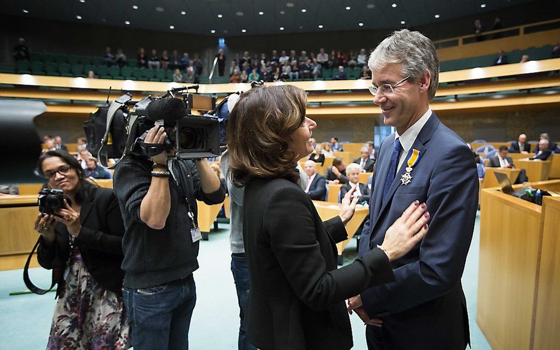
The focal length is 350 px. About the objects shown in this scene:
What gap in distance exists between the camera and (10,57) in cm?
1688

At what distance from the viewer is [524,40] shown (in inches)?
560

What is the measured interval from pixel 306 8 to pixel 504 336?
16092 mm

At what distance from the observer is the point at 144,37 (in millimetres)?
19141

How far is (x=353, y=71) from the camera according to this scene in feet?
52.5

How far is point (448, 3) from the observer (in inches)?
582

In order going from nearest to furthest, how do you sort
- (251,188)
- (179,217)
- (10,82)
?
(251,188), (179,217), (10,82)

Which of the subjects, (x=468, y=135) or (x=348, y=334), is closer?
(x=348, y=334)

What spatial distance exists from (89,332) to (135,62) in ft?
57.6

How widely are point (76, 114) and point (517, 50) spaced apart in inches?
716

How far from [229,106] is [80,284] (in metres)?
1.17

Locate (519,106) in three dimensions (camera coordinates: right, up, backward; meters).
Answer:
(8.75, 2.51, -12.92)

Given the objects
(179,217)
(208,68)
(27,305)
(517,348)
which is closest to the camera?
(179,217)

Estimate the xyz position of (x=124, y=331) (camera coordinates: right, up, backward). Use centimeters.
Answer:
(-74, -75, -169)

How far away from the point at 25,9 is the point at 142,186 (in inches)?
773

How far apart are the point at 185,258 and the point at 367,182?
4.98 metres

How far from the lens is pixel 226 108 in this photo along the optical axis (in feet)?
6.73

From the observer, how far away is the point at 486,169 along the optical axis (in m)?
6.92

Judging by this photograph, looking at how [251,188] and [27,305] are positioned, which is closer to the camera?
[251,188]

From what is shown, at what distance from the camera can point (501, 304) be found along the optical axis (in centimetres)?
225

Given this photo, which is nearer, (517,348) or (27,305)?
(517,348)

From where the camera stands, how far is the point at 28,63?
1429 cm

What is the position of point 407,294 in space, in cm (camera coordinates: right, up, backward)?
(38, -35, -105)
